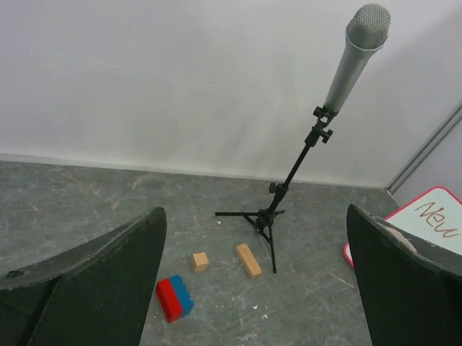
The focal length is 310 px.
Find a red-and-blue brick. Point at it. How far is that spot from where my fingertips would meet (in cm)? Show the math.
Where the fingertips would meet: at (255, 213), depth: about 14.9 cm
Red-and-blue brick: at (172, 293), depth: about 52.3 cm
Ahead = object depth - fingertip depth = 52.3 - 14.9 = 37.4 cm
Right of the fingertips: about -14.5 cm
Down from the fingertips: about 18.4 cm
Straight-line distance = sqrt(ahead^2 + right^2 + down^2) = sqrt(37.4^2 + (-14.5)^2 + 18.4^2) = 44.1 cm
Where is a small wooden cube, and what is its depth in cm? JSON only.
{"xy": [199, 257], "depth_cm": 59.7}
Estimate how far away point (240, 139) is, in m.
0.787
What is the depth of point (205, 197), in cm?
74.9
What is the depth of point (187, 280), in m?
0.582
